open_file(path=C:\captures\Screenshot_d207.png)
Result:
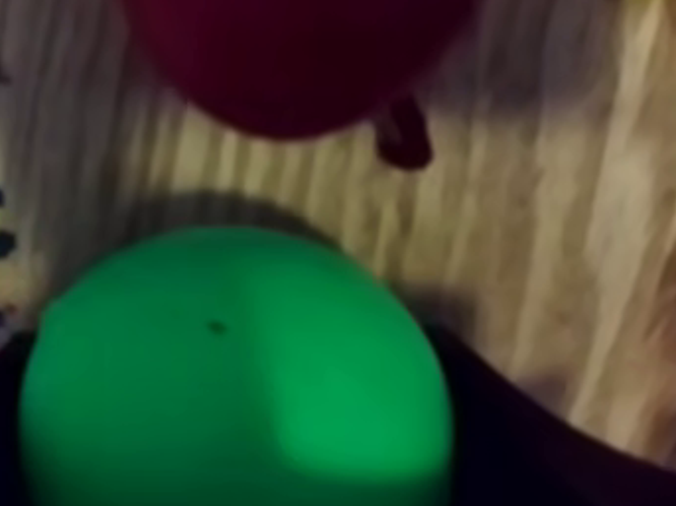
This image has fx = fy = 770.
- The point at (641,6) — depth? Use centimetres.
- 13.3 centimeters.
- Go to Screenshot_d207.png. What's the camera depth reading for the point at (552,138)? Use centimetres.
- 14.1 centimeters.
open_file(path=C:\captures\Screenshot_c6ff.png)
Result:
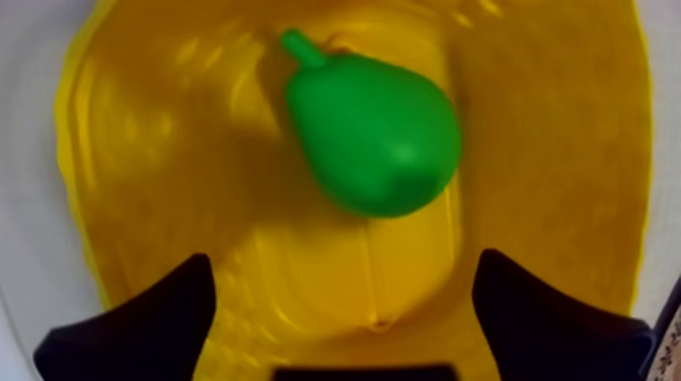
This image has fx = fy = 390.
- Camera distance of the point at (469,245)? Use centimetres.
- 21.8 centimeters.
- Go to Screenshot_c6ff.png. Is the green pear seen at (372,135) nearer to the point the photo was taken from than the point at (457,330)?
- Yes.
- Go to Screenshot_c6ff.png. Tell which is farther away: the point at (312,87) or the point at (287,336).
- The point at (287,336).
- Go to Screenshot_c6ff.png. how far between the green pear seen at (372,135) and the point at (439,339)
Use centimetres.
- 14.0 centimeters.
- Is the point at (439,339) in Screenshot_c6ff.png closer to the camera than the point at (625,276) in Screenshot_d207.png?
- No.
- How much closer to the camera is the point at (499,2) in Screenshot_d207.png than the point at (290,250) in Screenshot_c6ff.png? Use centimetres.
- 9.3 centimeters.
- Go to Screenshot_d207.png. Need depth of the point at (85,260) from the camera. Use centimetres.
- 13.3 centimeters.
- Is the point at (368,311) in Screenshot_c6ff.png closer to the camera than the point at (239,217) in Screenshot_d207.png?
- No.
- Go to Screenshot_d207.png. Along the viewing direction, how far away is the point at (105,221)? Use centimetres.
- 13.1 centimeters.
